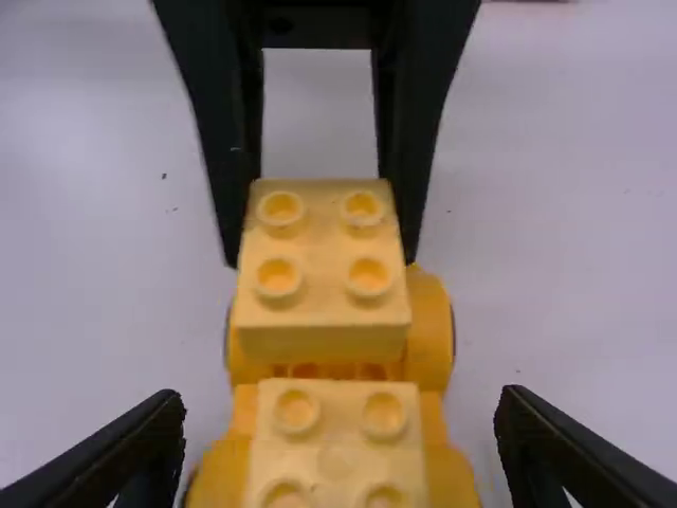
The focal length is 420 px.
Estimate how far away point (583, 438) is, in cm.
6.6
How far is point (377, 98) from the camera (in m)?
0.12
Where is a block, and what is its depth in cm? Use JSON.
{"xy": [323, 296], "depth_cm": 7.7}
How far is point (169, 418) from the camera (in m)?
0.09
